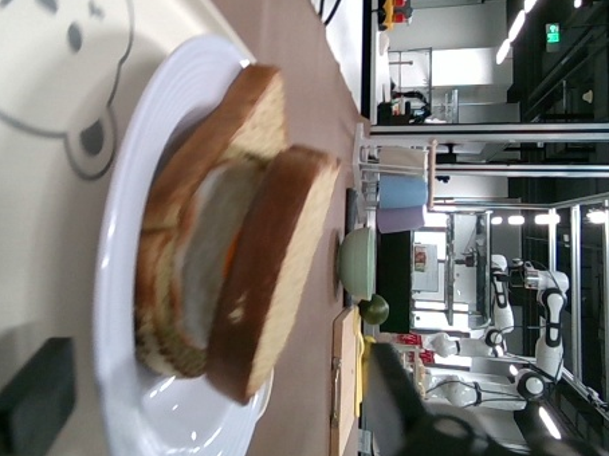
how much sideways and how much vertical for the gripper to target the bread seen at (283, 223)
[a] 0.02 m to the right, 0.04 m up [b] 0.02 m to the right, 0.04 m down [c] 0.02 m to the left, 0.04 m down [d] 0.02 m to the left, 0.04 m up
a
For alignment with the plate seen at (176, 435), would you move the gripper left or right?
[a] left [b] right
a
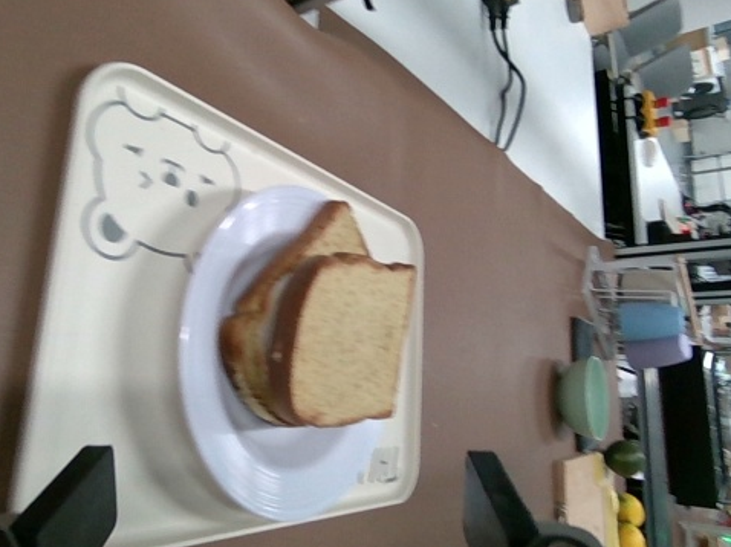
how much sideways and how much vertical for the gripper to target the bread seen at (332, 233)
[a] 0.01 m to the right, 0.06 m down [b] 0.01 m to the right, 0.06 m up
b
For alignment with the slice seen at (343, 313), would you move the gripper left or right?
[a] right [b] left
a
